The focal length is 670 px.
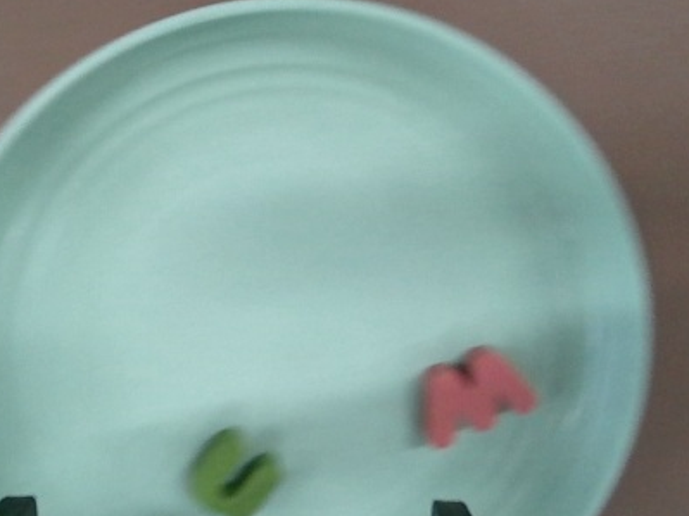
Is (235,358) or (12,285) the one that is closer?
(12,285)

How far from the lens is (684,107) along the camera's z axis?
21.2 cm

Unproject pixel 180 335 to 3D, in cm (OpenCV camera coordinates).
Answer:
(-4.9, 2.3, 19.5)

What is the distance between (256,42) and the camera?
174mm

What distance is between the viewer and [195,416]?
20.0cm

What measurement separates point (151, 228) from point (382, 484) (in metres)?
0.109

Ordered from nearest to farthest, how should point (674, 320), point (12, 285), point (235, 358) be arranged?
point (12, 285), point (235, 358), point (674, 320)

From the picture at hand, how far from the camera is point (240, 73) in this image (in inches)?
7.06

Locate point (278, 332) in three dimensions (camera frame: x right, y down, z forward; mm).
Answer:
(-20, 22, 200)

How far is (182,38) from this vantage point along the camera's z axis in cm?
16.4

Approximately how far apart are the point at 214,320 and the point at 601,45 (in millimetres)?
140

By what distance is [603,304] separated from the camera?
0.653ft

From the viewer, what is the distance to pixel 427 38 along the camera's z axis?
17.0 cm

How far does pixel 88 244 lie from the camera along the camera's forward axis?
7.27 inches

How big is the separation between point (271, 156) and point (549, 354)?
103 millimetres

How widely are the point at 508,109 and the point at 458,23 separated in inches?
1.32

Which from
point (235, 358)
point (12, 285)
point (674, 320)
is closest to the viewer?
point (12, 285)

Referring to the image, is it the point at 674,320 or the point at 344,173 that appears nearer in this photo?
the point at 344,173

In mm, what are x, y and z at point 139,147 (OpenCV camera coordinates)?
(-57, -31, 182)

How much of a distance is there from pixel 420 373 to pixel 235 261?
67 mm

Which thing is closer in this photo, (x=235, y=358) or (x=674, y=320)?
(x=235, y=358)

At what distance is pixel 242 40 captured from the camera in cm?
17.2

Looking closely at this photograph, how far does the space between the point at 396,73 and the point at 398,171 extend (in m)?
0.028
